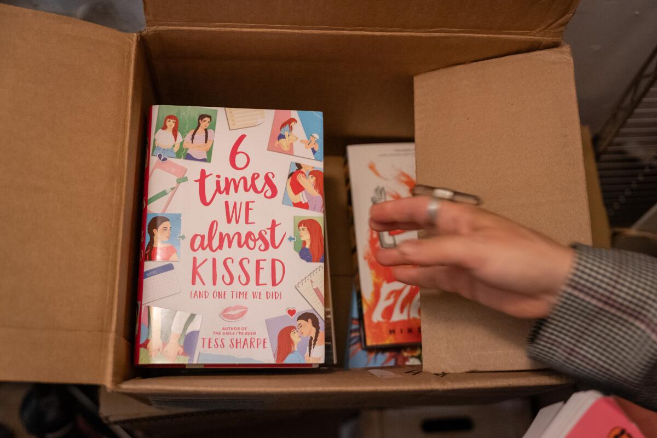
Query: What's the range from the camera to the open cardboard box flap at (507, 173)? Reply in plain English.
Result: I'd estimate 51.4 centimetres.
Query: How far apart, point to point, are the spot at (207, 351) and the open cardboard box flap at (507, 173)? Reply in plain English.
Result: About 28.8 centimetres.
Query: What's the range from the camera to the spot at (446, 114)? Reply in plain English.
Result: Around 54.3 centimetres.
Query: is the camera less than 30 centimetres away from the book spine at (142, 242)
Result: no
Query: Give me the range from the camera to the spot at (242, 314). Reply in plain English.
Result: It's about 49.5 centimetres away.
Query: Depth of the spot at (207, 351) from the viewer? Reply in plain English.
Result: Its depth is about 48.6 centimetres.
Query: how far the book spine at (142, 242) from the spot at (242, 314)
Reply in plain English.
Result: Straight line: 10.1 centimetres.
